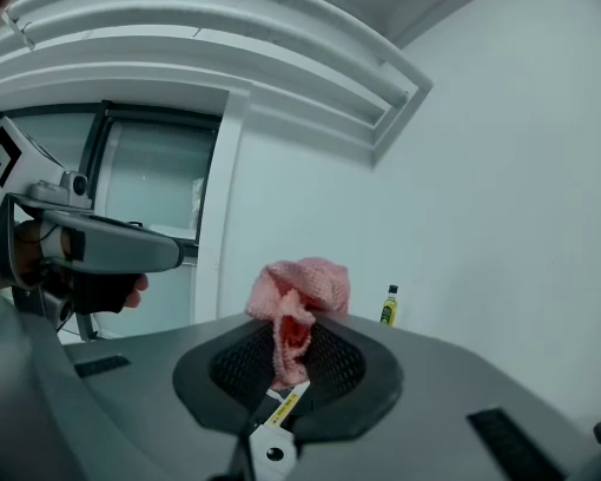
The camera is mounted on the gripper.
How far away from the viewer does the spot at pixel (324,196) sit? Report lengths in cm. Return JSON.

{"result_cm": 107.5}

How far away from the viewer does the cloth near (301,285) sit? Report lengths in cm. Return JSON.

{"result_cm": 10.1}

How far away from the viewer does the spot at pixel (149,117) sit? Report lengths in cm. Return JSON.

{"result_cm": 76.8}

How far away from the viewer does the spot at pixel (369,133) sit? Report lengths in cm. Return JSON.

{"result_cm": 118.0}

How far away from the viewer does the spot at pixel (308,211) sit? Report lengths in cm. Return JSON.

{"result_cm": 104.2}

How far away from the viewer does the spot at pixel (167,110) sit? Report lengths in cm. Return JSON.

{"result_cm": 80.3}

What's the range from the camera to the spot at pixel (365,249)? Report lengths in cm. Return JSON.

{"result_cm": 123.2}

